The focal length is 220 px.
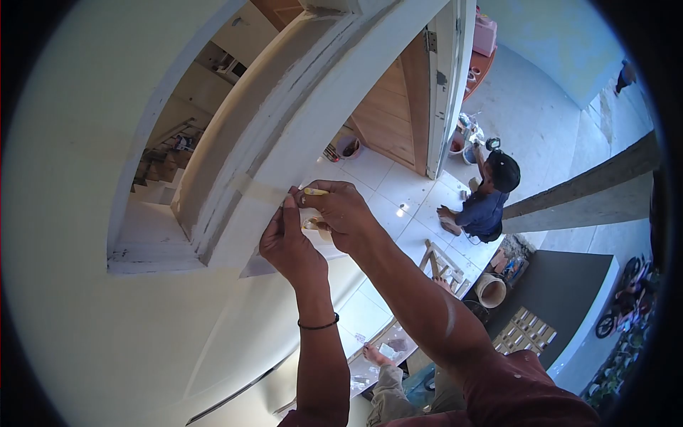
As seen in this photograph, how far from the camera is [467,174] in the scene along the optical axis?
220.2 centimetres

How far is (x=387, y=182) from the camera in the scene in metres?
2.396

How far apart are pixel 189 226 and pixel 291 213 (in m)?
0.143

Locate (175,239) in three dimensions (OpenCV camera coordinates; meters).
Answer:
(-0.200, 0.025, 0.221)

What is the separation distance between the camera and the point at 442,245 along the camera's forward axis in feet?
6.750

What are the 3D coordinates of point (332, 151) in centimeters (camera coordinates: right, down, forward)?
(-2.7, -83.6, 260.8)

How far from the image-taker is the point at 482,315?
1995 millimetres

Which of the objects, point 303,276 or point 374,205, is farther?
point 374,205

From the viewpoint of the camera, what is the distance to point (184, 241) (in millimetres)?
223

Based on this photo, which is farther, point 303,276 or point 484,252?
point 484,252

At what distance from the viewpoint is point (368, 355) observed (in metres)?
1.141

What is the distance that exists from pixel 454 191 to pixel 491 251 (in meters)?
0.793

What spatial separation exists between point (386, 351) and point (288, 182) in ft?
4.152

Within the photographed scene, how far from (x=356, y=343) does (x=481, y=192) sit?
2.232m

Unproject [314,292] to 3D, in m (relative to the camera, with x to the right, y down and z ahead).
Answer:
(-0.027, 0.100, 0.289)

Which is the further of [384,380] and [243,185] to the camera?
[384,380]

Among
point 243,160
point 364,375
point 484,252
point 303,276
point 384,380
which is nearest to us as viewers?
point 243,160

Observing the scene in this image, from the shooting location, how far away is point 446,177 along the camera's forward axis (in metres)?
2.181

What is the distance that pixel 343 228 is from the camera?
0.914ft

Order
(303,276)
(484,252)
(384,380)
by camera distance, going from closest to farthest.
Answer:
(303,276), (384,380), (484,252)

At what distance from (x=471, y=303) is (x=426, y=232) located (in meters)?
1.146

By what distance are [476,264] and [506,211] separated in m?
0.687

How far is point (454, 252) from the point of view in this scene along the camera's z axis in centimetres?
204.3
